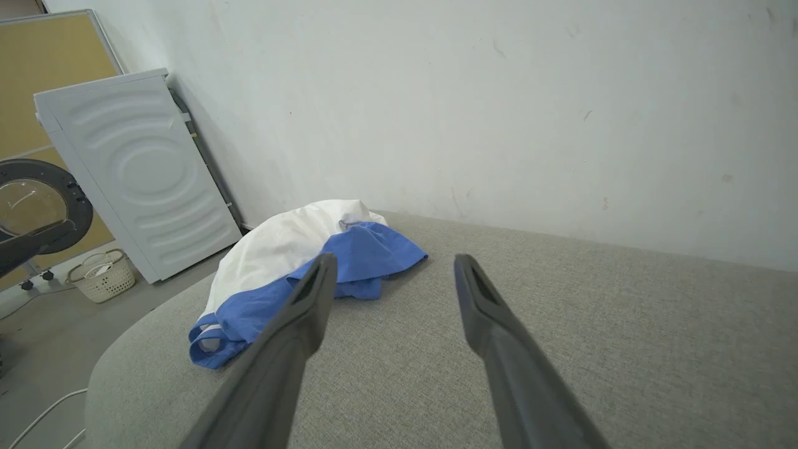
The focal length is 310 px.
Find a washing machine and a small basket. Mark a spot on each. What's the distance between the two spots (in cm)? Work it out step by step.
Washing machine: at (138, 168), depth ≈ 123.1 cm
Small basket: at (103, 274), depth ≈ 133.1 cm
Gap across the image ≈ 52.0 cm
Depth gap = 133.1 − 123.1 = 10.0 cm
Distance = √(gap across the image² + depth gap²) = √(52.0² + 10.0²) = 53.0 cm
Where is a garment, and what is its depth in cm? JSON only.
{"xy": [281, 249], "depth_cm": 37.2}
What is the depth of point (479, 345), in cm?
8.3
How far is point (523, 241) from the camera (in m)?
0.385
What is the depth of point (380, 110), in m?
0.651
